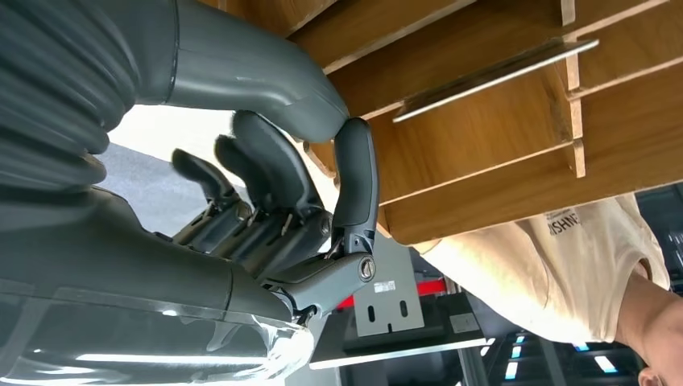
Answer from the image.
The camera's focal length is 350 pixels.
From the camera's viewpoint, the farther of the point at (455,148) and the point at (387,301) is the point at (387,301).
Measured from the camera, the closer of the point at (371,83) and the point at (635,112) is the point at (371,83).
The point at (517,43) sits 11.2 centimetres from the camera.
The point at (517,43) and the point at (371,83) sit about 5.1 centimetres from each other.
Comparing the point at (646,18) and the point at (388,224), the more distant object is the point at (388,224).
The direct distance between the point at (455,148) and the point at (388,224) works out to 6.1 centimetres.
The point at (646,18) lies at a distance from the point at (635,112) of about 5.2 centimetres.
